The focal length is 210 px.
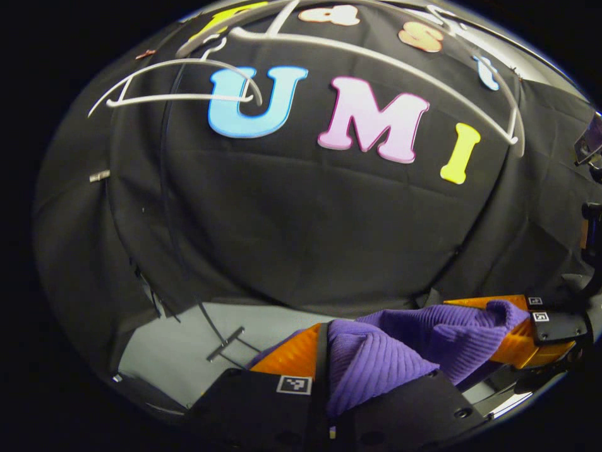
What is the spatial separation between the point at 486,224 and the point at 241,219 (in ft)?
3.42

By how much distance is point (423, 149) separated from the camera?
1.841 feet

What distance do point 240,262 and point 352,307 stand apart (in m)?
0.59

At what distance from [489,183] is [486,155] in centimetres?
14.1

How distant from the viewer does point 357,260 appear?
2.640 feet

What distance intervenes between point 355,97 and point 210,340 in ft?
4.15

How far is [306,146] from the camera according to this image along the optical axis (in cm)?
59.9

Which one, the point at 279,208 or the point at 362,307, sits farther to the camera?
the point at 362,307

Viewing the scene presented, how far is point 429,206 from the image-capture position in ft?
2.17

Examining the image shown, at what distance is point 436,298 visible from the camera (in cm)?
82.9

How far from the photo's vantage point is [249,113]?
0.54m

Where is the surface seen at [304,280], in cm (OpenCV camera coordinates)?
(1.2, 27.1, 86.0)

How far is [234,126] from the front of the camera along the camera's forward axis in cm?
56.0

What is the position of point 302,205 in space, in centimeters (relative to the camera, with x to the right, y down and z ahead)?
(0.6, -8.1, 69.1)

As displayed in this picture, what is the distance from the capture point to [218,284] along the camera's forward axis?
2.789 ft

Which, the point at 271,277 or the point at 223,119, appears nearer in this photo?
the point at 223,119

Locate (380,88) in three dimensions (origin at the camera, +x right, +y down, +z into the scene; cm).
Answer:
(23.5, -51.8, 47.7)

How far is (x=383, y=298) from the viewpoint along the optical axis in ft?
3.05

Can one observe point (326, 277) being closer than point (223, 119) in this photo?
No

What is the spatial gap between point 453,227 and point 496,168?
0.38 meters
